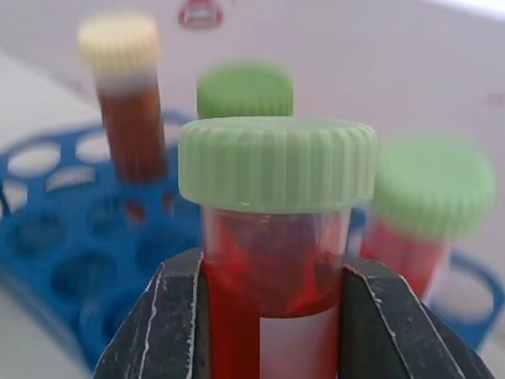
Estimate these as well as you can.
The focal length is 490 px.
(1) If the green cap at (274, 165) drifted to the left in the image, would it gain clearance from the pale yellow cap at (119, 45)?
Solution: No.
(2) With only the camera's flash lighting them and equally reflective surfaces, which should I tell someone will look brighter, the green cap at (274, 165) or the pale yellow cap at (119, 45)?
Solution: The green cap.
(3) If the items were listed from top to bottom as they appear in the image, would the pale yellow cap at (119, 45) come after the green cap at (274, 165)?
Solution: No.
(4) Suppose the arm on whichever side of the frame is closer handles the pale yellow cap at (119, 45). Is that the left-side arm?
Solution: Yes.
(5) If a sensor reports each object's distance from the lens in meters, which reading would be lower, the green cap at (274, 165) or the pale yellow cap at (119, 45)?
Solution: The green cap.
